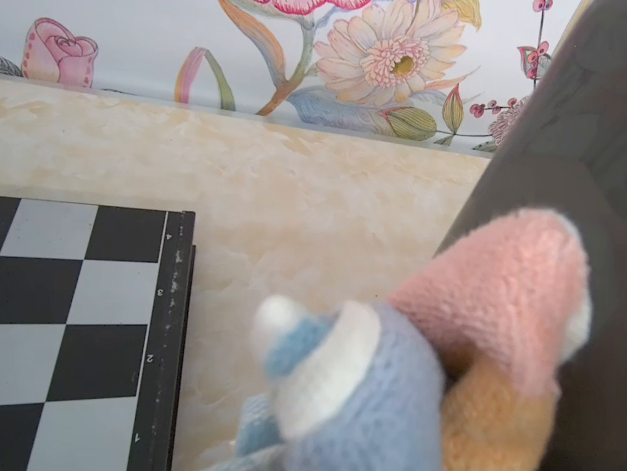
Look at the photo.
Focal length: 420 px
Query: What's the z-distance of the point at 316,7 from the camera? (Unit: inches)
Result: 14.0 inches
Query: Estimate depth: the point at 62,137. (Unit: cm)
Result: 35.6 centimeters
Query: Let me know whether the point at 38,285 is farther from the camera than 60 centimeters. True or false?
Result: false
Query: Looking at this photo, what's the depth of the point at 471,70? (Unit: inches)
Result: 15.8 inches
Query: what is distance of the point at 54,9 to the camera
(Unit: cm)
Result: 36.3 centimeters
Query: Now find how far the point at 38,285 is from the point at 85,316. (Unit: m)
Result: 0.028 meters
